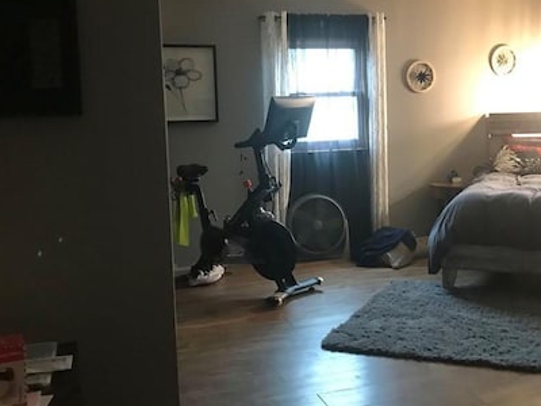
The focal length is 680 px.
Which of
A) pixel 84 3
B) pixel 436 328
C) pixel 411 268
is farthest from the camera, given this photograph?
pixel 411 268

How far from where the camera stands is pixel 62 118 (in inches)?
83.7

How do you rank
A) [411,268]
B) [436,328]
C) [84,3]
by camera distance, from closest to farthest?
[84,3]
[436,328]
[411,268]

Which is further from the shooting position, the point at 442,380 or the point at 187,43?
the point at 187,43

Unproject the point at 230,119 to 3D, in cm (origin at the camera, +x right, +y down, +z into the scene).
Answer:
(-33, -69, 569)

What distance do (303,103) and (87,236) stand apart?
275cm

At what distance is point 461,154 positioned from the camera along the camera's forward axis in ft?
20.8

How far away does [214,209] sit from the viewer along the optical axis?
575 cm

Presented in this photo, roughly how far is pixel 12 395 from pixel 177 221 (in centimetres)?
308

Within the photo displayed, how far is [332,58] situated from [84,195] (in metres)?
3.99

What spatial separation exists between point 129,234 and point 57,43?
2.05ft

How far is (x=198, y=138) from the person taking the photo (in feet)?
18.5

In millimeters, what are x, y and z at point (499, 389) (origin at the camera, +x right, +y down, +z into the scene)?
(1055, 854, 3129)

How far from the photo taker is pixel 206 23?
5546 millimetres

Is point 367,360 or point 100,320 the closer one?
point 100,320

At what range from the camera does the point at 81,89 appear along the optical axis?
6.94 feet

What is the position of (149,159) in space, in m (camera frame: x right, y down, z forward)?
(-0.38, -0.14, 2.20)

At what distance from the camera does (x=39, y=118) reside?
2103mm

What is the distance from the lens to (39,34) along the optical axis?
80.9 inches

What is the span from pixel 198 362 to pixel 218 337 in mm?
381

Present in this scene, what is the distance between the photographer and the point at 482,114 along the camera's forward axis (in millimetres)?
6316

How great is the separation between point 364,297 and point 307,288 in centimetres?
43

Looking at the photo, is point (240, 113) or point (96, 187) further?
point (240, 113)
